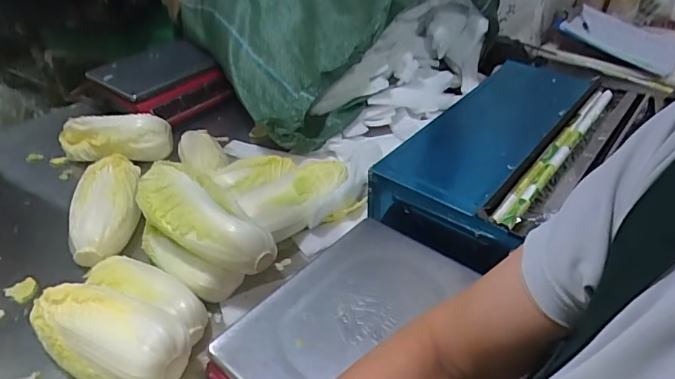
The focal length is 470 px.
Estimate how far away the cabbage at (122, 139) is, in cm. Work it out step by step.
Endpoints: (58, 137), (172, 137)
Actual size ≈ 24.2 cm
Apparent size = 172 - 58 = 114 px
Depth = focal length · actual size / apparent size = 470 · 24.2 / 114 = 99.8 cm
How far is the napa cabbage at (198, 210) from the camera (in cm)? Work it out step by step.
Endpoints: (144, 174), (268, 267)
Actual size ≈ 23.1 cm
Apparent size = √((268 - 144)² + (267 - 174)²) = 155 px
Depth = focal length · actual size / apparent size = 470 · 23.1 / 155 = 70.0 cm
